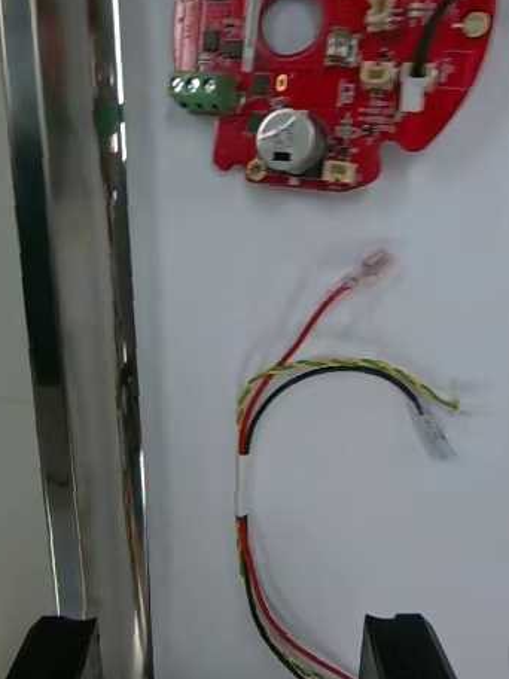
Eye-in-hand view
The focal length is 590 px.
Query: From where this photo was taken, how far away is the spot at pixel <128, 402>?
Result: The depth is 7.9 in.
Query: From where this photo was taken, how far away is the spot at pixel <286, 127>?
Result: The depth is 6.2 in.
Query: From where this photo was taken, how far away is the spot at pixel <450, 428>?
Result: The depth is 7.6 in.
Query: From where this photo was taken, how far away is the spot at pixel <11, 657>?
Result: The depth is 9.4 in.
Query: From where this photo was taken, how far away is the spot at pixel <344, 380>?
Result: The depth is 7.6 in.
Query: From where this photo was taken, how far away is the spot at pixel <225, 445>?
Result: The depth is 8.0 in.
